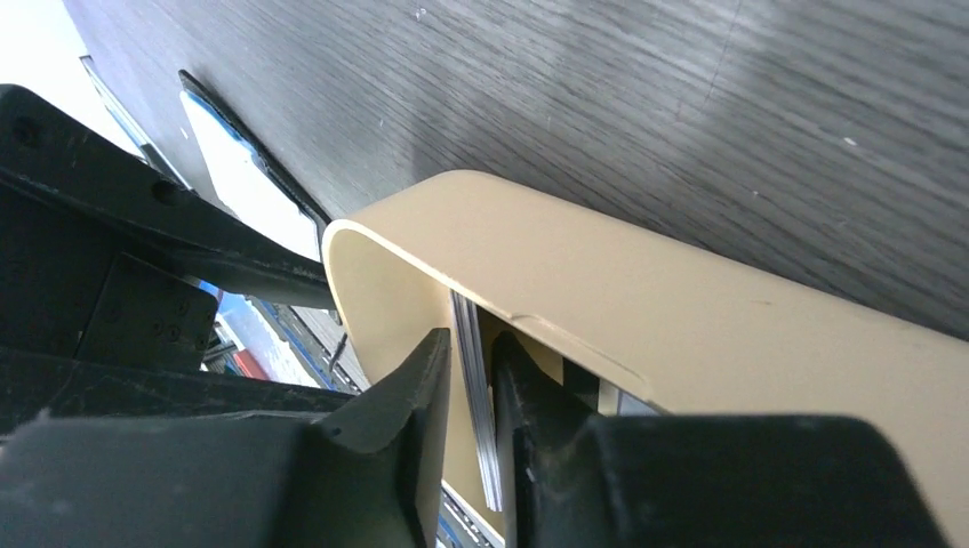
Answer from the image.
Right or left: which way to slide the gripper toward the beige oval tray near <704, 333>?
right
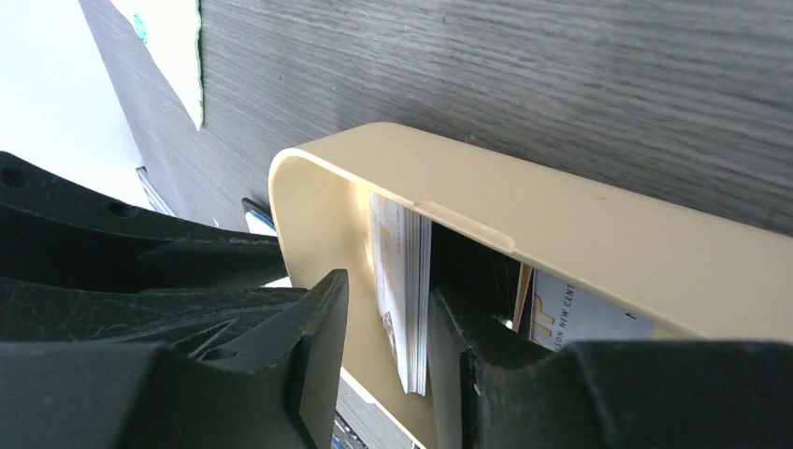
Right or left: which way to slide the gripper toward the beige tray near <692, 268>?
right
